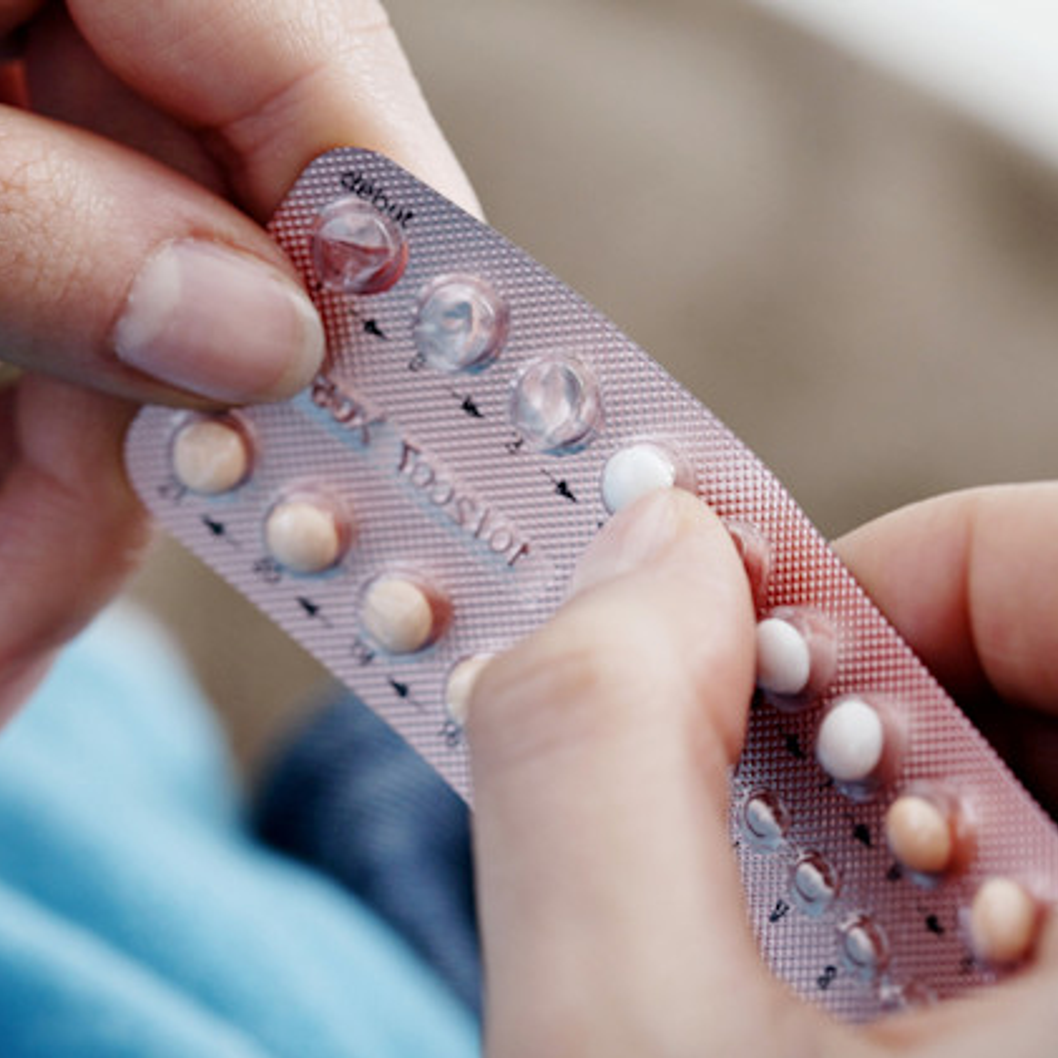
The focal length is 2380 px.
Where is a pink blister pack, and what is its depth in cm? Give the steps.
Pixel: (503, 534)
Edges: (270, 224), (1031, 948)
Size in the image = √((1031 − 270)² + (948 − 224)²) = 1050 px
True size ≈ 8.5 cm
Depth = focal length × true size / size in the image = 2380 × 8.5 / 1050 = 19.3 cm
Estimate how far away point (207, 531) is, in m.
0.212
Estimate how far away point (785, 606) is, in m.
0.183
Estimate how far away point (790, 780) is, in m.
0.186
